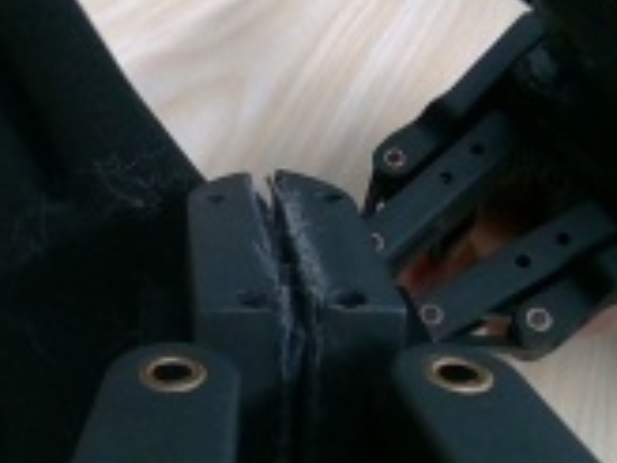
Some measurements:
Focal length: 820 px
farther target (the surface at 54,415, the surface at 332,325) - the surface at 54,415
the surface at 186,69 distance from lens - 0.267 m
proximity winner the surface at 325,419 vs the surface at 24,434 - the surface at 325,419
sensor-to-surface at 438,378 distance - 0.076 m
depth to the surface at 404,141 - 0.199 m
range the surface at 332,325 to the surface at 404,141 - 0.123 m
